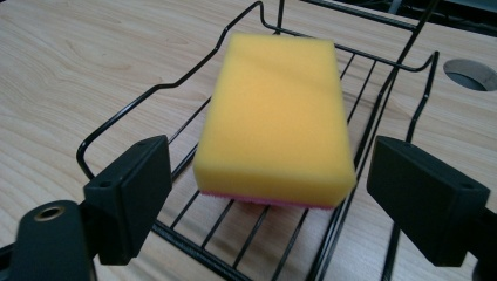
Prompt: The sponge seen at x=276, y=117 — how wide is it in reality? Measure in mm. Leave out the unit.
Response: 68

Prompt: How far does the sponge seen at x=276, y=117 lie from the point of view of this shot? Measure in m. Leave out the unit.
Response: 0.125

